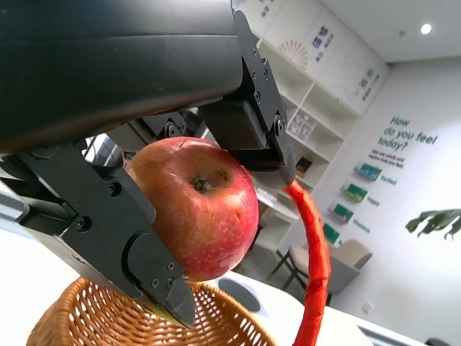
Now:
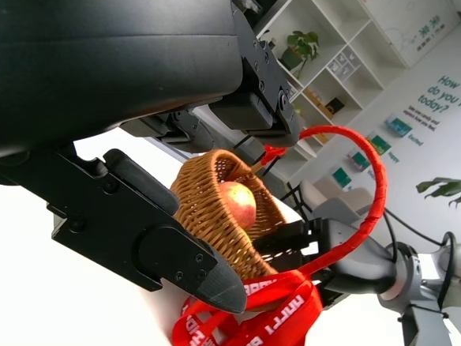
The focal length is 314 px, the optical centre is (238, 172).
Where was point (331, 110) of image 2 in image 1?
[301, 169]
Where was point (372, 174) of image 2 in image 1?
[357, 223]
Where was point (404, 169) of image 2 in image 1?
[386, 211]
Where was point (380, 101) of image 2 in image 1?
[344, 151]
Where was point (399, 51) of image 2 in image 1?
[347, 104]
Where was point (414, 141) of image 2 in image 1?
[388, 181]
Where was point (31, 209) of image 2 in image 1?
out of view
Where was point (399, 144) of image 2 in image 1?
[375, 188]
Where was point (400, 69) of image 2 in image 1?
[353, 120]
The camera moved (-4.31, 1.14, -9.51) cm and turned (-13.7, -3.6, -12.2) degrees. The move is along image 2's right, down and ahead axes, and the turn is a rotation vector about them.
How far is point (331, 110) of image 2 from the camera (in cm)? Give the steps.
In image 1: (301, 169)
Lens distortion: small
With the camera's turn undone = (301, 169) rotated by (13.7, 3.6, 12.2) degrees = (331, 109)
Parallax in y = 109 - 110 = -1 px, too small to triangulate
Depth by eye ≈ 412.8 cm
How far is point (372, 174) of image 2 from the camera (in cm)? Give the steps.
In image 1: (357, 223)
Lens distortion: small
With the camera's turn undone = (357, 223) rotated by (13.7, 3.6, 12.2) degrees = (372, 175)
Parallax in y = 175 - 174 = 1 px, too small to triangulate
Depth by eye ≈ 330.4 cm
